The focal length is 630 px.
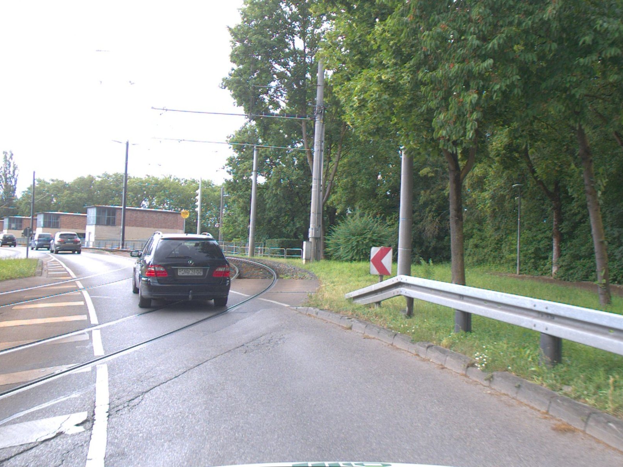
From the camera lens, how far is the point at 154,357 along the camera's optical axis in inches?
299

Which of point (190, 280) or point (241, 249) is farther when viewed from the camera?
point (241, 249)

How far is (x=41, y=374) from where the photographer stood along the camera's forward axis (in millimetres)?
6694

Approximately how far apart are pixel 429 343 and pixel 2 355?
5276 millimetres

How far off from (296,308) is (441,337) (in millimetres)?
5043

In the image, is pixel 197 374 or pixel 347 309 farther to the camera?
pixel 347 309

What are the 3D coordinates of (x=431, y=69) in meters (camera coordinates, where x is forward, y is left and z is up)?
(10.44, -1.99, 2.60)

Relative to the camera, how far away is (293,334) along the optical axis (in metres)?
9.47

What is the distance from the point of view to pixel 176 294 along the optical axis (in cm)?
1158

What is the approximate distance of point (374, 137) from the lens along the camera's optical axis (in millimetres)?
16799

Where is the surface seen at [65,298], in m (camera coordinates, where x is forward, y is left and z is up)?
(13.88, 5.43, -1.37)

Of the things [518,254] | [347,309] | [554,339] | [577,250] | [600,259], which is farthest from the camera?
[518,254]

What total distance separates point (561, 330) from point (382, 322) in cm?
411

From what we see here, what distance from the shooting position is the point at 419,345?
8.02m

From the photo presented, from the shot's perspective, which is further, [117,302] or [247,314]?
[117,302]

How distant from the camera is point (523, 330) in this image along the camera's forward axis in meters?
7.68

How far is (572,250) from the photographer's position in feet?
85.0

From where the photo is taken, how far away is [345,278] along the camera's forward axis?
66.7 feet

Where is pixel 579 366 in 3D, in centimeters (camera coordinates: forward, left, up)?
(586, -249, -118)

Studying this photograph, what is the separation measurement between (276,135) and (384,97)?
29.8m

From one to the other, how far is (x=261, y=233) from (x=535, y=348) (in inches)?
1821

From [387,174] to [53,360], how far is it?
109 feet

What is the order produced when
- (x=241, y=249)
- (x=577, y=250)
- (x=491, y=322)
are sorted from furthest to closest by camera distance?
(x=241, y=249), (x=577, y=250), (x=491, y=322)
